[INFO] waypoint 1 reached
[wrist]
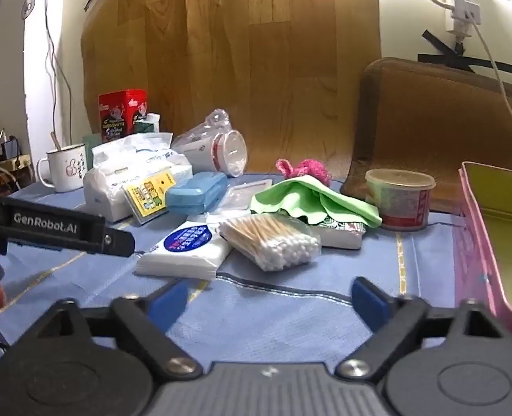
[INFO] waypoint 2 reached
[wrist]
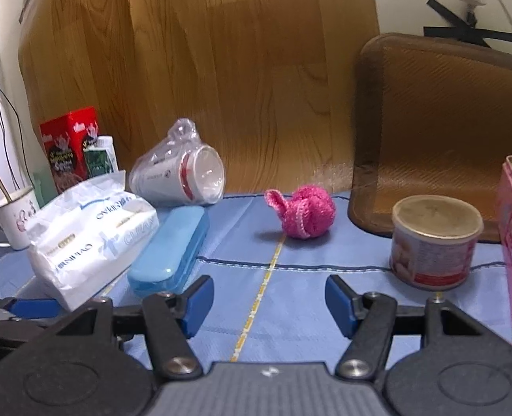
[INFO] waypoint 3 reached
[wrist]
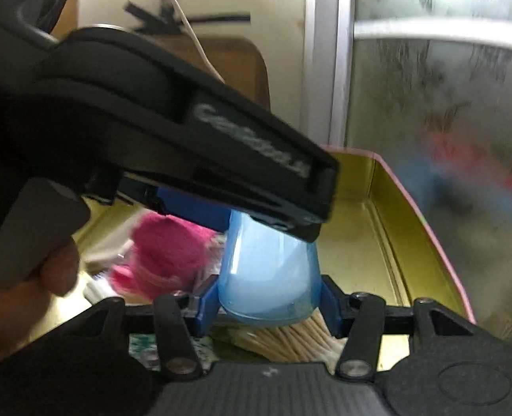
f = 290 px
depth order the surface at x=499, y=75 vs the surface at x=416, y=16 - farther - The surface at x=416, y=16.
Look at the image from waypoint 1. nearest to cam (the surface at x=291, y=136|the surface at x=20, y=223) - The surface at x=20, y=223.
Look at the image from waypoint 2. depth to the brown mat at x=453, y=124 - 13.7 inches.
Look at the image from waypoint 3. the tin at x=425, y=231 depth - 7.5 inches.
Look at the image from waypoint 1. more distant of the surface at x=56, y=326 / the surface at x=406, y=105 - The surface at x=406, y=105.
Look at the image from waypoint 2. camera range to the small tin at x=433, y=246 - 7.7 inches.
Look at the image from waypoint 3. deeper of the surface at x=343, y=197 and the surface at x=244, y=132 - The surface at x=343, y=197.
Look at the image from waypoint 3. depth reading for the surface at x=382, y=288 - 8.9 inches.
